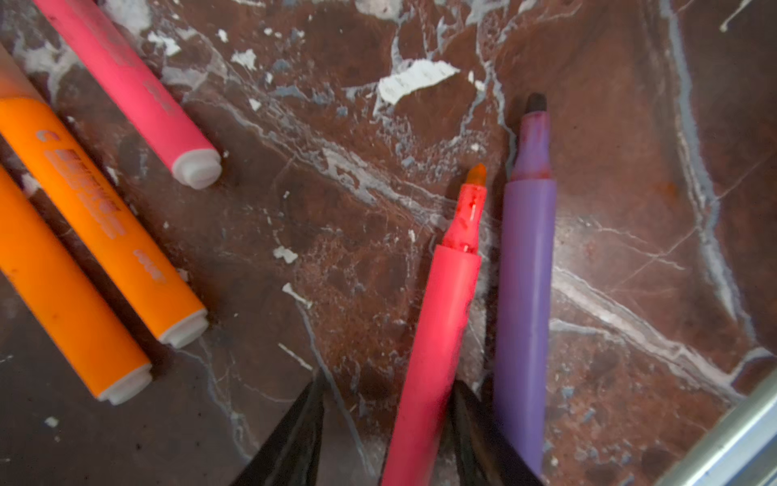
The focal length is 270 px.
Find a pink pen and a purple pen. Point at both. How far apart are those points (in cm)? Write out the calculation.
Pink pen: pixel (111, 61), depth: about 8.9 cm
Purple pen: pixel (530, 191), depth: about 8.1 cm
Offset in the image plane: about 13.9 cm
Depth offset = 8.9 - 8.1 = 0.8 cm
Distance = sqrt(offset in the image plane^2 + depth offset^2) = sqrt(13.9^2 + 0.8^2) = 13.9 cm
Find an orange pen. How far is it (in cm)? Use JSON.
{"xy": [71, 311], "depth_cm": 9.6}
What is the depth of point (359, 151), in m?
0.098
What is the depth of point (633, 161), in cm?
9.1
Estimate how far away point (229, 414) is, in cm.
10.5
